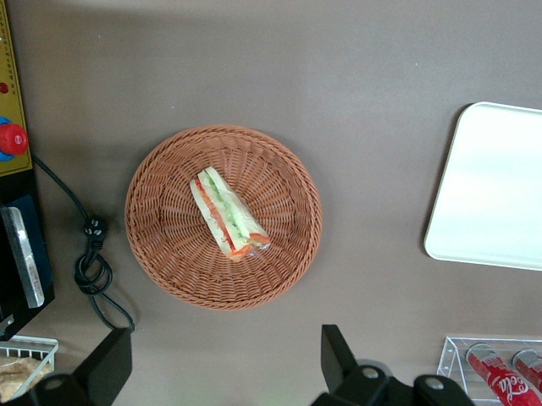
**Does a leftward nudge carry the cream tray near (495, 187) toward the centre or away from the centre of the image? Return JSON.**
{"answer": "toward the centre"}

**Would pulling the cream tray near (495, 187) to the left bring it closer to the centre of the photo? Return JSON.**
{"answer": "yes"}

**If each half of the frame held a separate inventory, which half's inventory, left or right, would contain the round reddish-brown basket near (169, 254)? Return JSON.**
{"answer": "left"}

